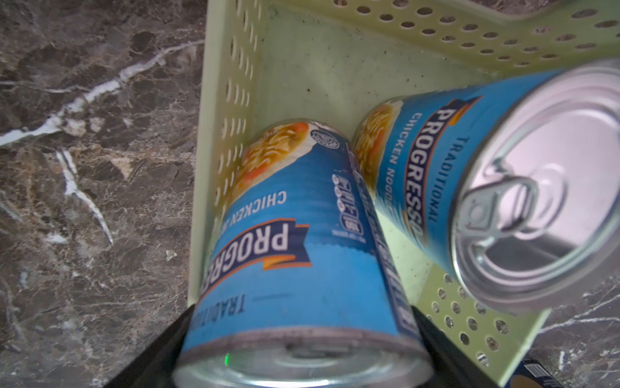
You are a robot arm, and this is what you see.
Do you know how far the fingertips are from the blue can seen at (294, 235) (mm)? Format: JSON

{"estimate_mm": 44}

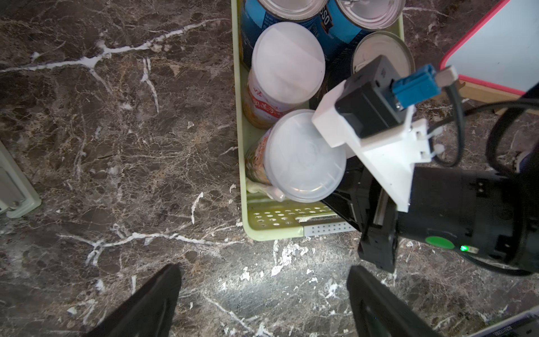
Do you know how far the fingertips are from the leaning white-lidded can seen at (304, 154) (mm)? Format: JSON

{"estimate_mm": 81}

